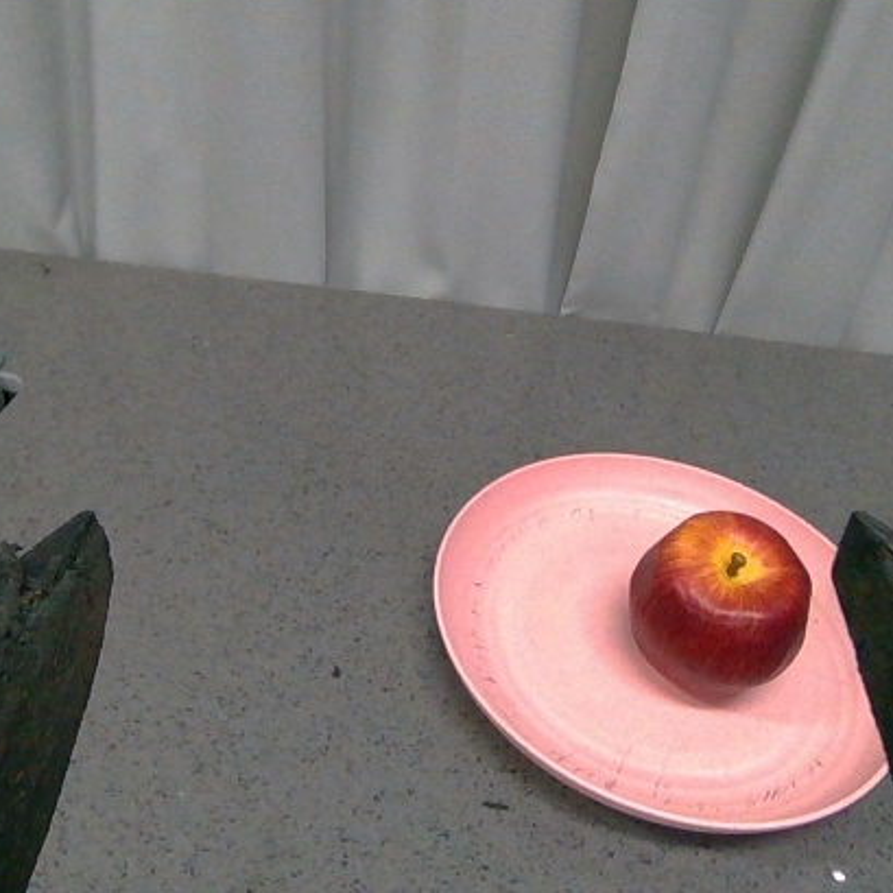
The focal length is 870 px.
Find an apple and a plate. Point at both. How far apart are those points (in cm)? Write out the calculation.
Apple: at (721, 588), depth ~ 37.9 cm
Plate: at (542, 549), depth ~ 48.9 cm
Gap across the image ~ 5.9 cm
Depth gap = 48.9 - 37.9 = 11.0 cm
Distance = sqrt(gap across the image**2 + depth gap**2) = sqrt(5.9**2 + 11.0**2) = 12.5 cm
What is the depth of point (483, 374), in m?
0.647
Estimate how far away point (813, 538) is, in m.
0.474
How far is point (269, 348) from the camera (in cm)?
66.4
